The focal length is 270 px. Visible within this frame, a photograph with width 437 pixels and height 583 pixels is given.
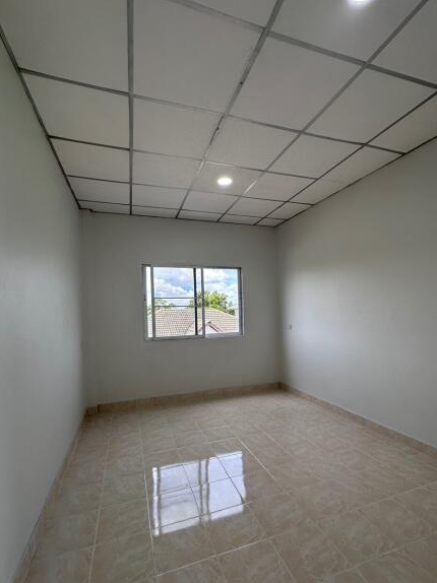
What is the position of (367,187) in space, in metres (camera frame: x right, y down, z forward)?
(1.75, -1.20, 3.25)

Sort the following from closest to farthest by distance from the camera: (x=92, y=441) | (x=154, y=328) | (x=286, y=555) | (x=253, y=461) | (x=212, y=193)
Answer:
(x=286, y=555) < (x=253, y=461) < (x=92, y=441) < (x=212, y=193) < (x=154, y=328)

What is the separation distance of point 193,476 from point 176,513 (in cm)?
45

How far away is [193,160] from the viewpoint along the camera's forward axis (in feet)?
9.37

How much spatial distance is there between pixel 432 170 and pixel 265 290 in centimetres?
288

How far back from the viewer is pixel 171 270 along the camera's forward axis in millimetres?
4512

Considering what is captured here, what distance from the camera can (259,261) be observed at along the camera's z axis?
4.95 m

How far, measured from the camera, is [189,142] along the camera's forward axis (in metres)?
2.55

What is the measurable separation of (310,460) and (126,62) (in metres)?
3.39

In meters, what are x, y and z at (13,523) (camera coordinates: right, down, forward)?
(-1.09, 1.24, 1.38)

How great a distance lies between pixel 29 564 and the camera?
1.49m

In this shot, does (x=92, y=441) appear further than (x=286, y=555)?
Yes

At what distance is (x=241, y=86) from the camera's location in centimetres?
194

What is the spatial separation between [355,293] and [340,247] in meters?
0.66

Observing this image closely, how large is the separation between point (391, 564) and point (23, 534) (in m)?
2.11

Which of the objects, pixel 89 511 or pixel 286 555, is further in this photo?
pixel 89 511

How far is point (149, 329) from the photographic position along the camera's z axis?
433 cm

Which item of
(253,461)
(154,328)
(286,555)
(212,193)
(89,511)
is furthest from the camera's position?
(154,328)

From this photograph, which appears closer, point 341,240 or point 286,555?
point 286,555

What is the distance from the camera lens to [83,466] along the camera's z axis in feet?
8.30

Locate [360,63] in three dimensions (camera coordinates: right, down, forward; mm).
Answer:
(874, -1383, 1767)

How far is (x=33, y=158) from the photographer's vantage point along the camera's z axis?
6.79 ft

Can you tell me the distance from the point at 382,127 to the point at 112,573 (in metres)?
3.66
